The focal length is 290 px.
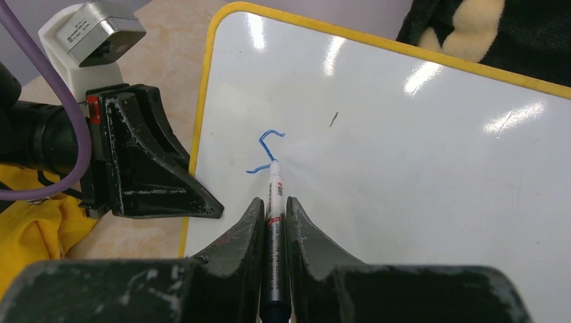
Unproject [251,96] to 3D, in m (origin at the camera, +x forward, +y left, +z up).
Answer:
(0.215, 0.025, 0.048)

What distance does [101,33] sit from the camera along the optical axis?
188 mm

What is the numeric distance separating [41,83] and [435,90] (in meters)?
0.616

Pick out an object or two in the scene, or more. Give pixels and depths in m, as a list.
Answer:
- whiteboard [405, 168]: 0.201 m
- white marker [274, 202]: 0.145 m

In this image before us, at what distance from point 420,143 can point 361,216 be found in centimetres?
6.8

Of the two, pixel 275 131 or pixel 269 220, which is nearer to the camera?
pixel 269 220

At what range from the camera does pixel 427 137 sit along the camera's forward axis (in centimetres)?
19.1

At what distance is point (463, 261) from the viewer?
0.683 feet

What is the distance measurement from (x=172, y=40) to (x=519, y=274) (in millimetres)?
604

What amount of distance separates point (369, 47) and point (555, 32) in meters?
0.145

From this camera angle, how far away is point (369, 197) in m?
0.215

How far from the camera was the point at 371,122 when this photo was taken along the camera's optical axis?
0.198m

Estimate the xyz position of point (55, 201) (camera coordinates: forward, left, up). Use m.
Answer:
(0.301, 0.239, -0.042)

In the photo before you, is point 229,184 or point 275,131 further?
point 229,184

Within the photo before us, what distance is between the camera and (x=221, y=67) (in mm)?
214

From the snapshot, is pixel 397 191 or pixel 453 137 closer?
pixel 453 137

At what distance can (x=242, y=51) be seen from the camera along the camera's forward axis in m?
0.207

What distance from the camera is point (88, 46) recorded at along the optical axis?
0.630 feet
